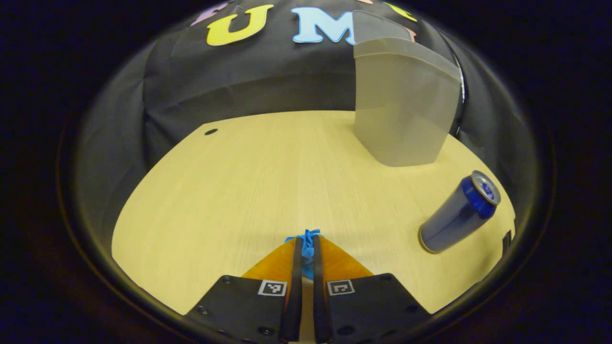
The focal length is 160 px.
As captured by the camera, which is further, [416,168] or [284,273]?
[416,168]

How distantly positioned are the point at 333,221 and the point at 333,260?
9.5 cm

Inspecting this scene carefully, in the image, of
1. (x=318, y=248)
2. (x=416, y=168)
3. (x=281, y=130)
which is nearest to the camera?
(x=318, y=248)

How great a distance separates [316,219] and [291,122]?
15.84 inches

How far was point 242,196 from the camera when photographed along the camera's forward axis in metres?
0.233

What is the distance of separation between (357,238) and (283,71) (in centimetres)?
66.9

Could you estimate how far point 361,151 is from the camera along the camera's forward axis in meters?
0.323

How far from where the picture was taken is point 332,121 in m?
0.480

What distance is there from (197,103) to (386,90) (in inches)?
30.96

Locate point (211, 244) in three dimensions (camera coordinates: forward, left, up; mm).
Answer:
(162, 127, -106)

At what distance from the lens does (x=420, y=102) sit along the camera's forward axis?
0.559 ft

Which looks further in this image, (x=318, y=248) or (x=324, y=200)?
(x=324, y=200)

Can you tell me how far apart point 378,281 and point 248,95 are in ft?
2.404

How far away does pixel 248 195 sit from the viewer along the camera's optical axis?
23.5 cm

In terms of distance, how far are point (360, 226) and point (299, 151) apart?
22.1cm

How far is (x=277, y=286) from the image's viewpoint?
0.060 meters

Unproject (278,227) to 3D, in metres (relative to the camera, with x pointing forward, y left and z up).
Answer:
(0.187, 0.034, -0.074)

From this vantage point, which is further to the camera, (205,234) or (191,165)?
(191,165)

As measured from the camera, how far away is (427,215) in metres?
0.177

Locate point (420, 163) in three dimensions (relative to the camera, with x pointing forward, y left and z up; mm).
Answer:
(270, -258, 35)

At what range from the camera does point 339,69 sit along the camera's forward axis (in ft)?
1.580

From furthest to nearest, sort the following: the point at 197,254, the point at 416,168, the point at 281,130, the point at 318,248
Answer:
the point at 281,130
the point at 416,168
the point at 197,254
the point at 318,248

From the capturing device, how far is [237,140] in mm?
402
